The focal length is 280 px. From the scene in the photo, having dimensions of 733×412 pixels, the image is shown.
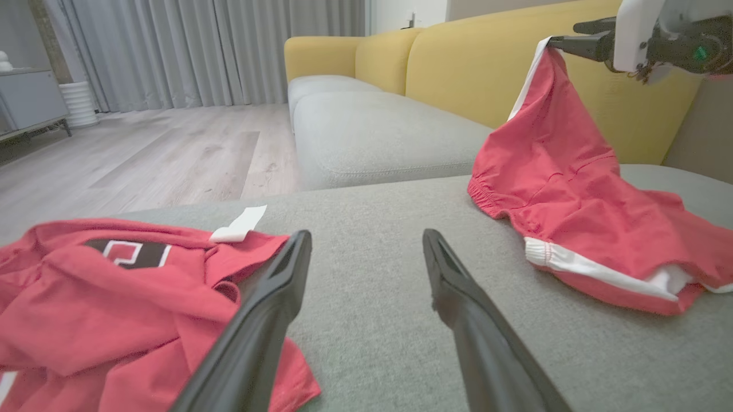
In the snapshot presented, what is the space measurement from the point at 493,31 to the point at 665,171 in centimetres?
63.7

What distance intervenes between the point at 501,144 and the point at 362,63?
223.3cm

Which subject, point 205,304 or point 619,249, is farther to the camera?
point 619,249

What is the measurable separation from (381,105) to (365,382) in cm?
97.1

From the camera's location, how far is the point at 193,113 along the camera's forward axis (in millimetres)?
2729

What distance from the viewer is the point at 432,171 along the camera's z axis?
579mm

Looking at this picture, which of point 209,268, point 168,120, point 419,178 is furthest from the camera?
point 168,120

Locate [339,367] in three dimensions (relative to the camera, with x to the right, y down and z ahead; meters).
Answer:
(-0.016, 0.086, 0.159)

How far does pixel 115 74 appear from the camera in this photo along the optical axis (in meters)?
2.690

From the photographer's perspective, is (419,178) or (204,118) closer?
(419,178)

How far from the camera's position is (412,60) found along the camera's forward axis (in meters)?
1.404

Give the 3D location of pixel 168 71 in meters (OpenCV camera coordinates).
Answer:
(-2.071, -1.526, 2.808)

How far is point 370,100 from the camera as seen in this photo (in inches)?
42.52

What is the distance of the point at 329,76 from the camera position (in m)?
2.195

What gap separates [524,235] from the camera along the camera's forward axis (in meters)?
0.253

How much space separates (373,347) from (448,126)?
2.239 feet

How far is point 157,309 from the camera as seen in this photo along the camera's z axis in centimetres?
15.0

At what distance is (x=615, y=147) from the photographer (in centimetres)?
61.2

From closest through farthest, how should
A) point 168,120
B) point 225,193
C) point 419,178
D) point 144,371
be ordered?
point 144,371
point 419,178
point 225,193
point 168,120

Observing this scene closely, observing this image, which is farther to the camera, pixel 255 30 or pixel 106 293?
pixel 255 30

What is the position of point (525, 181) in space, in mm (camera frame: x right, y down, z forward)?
(179, -42, 313)

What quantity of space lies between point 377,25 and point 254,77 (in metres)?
1.436

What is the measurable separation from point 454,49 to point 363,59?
4.385ft
